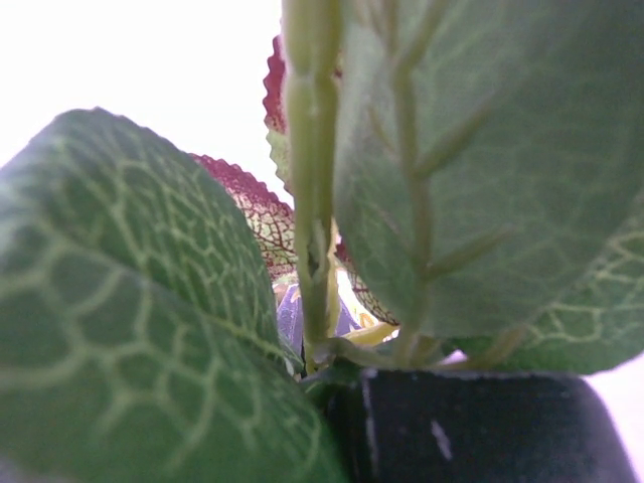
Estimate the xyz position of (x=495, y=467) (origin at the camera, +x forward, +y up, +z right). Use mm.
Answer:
(29, -17, 13)

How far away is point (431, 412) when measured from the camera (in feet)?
0.10

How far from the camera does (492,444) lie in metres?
0.03

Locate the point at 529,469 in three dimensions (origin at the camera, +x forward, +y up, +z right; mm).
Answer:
(29, -17, 16)

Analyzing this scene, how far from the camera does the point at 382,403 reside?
3.3cm

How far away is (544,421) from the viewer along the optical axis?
31 millimetres

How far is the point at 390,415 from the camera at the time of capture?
0.105 ft

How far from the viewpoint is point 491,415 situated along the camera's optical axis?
3.2cm

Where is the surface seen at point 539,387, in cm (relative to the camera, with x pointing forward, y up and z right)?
(3.3, -1.2, 1.9)

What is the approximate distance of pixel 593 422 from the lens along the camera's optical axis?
0.03 m

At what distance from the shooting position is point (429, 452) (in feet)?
0.10

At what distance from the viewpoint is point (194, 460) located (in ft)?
0.10
